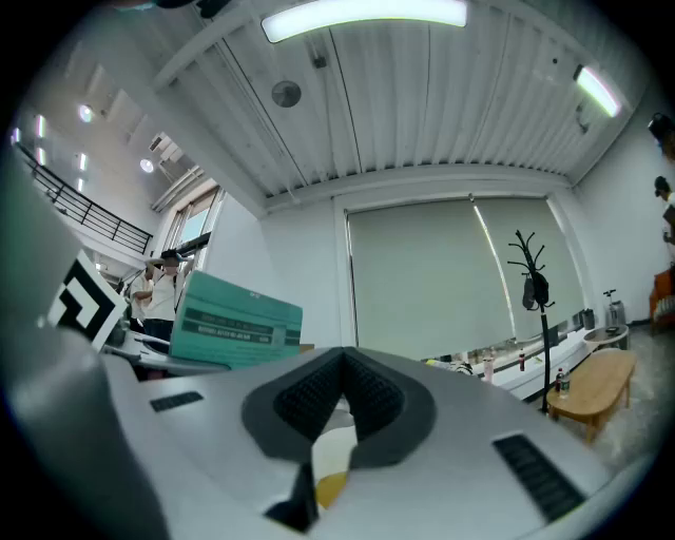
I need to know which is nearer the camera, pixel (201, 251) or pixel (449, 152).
Pixel (449, 152).
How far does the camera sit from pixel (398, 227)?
1.8 m.
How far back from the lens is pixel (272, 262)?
1.9 m.
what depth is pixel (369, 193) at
1.9 m.
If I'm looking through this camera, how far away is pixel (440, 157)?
1.6 m.
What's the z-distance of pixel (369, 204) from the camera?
1.9 m.
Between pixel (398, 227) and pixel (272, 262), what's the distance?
1.6 m.
